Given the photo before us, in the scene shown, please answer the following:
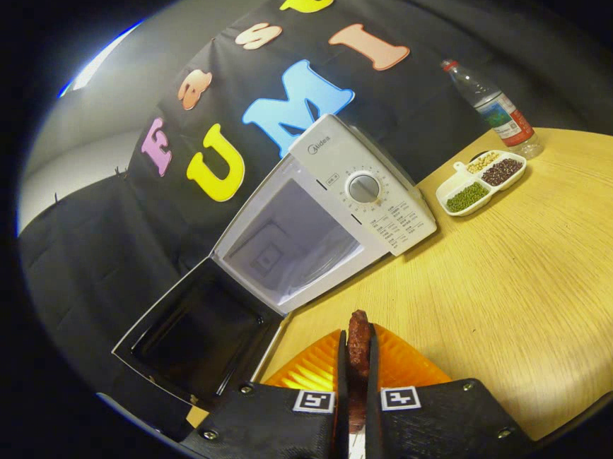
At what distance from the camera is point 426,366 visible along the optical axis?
3.12 inches

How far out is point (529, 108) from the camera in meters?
0.356

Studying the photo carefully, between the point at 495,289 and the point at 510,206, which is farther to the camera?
the point at 510,206

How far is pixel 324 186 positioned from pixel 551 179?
289mm

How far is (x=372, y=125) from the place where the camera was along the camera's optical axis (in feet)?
2.068

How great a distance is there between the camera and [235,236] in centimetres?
41.6

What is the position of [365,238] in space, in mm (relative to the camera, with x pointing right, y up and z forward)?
(84, -14, 321)

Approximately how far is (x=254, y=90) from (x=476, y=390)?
0.998 m

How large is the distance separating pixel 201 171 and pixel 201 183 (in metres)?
0.059

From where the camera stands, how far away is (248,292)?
464 mm

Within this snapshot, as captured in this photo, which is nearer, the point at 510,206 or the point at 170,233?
the point at 510,206

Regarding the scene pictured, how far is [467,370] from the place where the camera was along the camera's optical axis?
99 mm

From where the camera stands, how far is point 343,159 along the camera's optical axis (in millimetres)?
273

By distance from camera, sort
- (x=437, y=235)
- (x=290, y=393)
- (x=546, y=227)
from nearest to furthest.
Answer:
(x=290, y=393) → (x=546, y=227) → (x=437, y=235)

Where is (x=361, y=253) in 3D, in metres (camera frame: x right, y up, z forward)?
(0.082, -0.042, 0.337)

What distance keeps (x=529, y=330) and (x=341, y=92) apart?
2.629 ft

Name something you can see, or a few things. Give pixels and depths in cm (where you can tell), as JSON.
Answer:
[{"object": "clear plastic water bottle", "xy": [495, 108]}, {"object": "white microwave", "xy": [351, 193], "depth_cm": 28.8}, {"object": "wooden table", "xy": [556, 270], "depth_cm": 8.9}, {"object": "orange ribbed plate", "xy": [407, 366]}, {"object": "brown sausage", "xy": [359, 341]}, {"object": "white divided dish", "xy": [481, 182], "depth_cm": 25.5}]

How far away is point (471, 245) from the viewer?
0.667 ft
